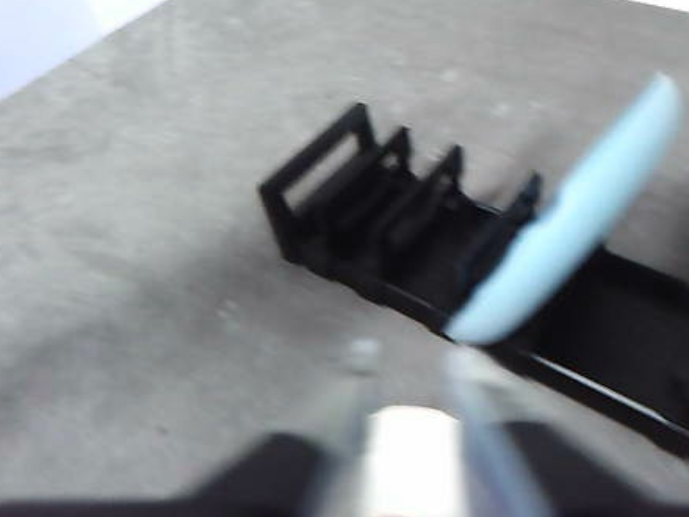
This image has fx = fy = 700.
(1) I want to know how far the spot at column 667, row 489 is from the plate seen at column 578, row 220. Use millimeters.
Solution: 180
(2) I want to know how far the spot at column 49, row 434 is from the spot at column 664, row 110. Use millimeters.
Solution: 437
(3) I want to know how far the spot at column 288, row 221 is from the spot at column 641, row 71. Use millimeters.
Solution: 370
